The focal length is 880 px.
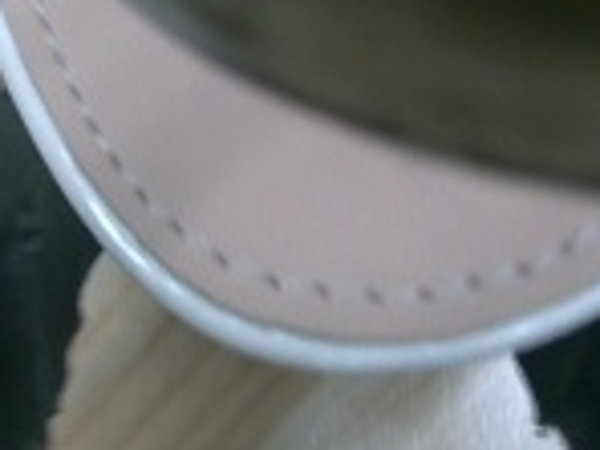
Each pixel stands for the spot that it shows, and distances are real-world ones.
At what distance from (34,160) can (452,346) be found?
0.04 meters

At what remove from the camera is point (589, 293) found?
0.08m

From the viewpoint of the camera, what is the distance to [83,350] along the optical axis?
0.12m

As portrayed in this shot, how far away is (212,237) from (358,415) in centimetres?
5.1

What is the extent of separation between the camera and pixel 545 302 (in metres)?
0.08

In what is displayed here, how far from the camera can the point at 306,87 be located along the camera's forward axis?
0.09 meters

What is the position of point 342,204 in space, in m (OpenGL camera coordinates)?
(0.004, 0.002, -0.084)

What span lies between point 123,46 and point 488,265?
0.04 metres

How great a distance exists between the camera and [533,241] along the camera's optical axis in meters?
0.08

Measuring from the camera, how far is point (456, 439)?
0.12 m

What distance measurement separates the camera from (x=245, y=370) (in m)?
0.12

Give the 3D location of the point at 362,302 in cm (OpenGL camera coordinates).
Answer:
(0.5, -0.7, -8.1)

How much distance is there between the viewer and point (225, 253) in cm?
8.1

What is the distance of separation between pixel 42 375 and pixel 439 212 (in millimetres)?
40

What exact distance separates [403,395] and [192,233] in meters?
0.05

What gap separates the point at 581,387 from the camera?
0.275 ft

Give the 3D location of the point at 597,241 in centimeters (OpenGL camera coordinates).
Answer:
(2.7, -0.1, -8.3)
